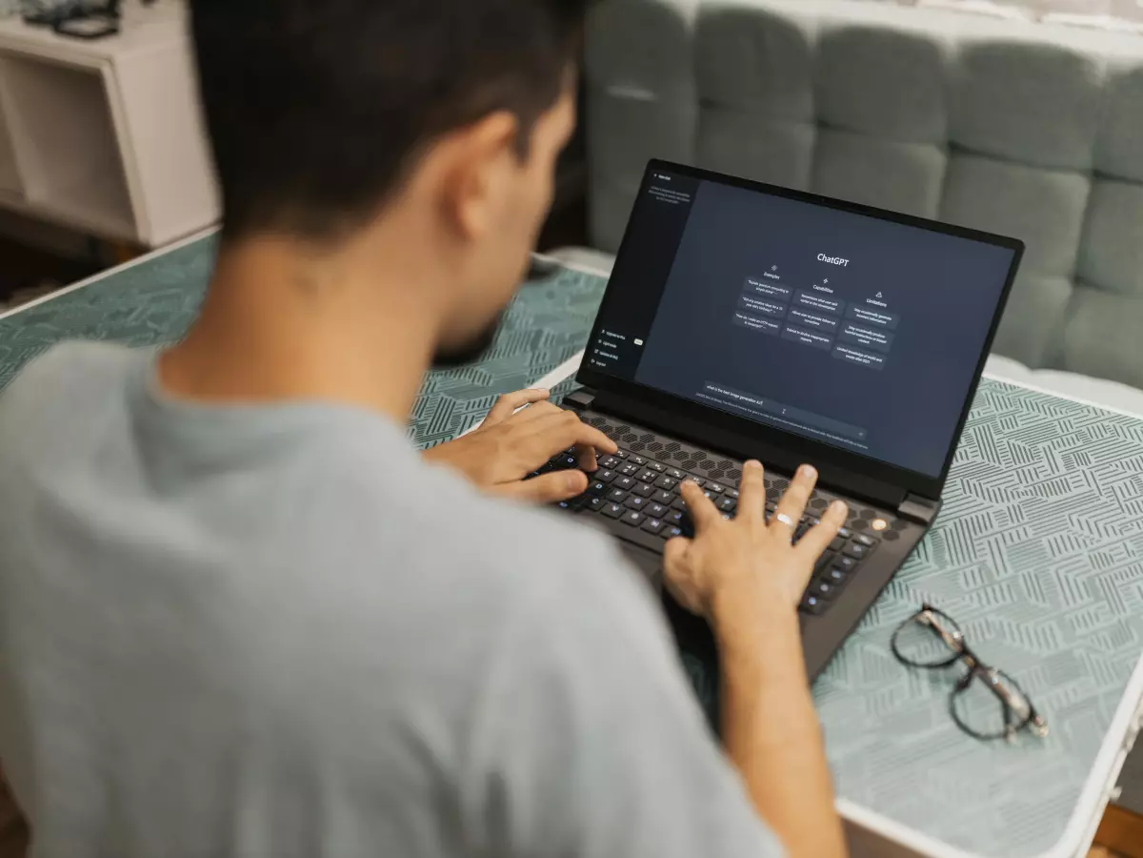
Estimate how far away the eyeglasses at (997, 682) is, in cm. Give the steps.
Endpoints: (921, 604), (1041, 737)
Actual span ≈ 13.2 cm
Span in the image = sqrt((1041 - 921)^2 + (737 - 604)^2) = 179 px
Focal length ≈ 1100 px
Distance from the camera = focal length * actual span / span in the image = 1100 * 13.2 / 179 = 81.1 cm
